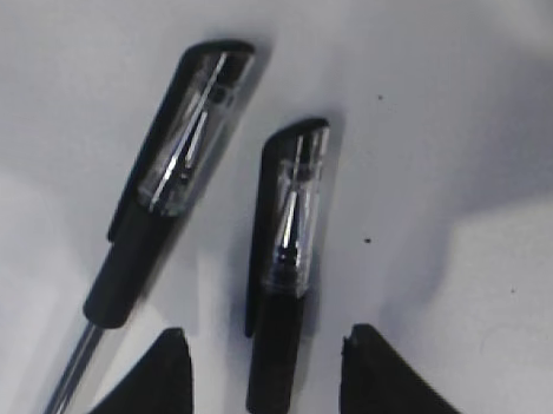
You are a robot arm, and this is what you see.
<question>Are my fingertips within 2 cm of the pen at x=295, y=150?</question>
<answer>No</answer>
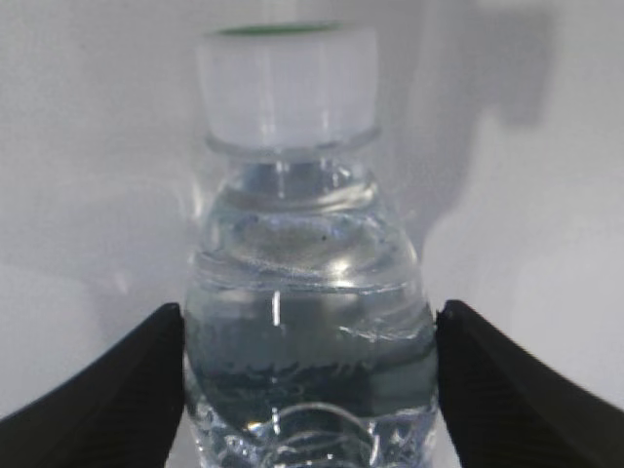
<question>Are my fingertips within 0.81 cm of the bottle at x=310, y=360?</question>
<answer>No</answer>
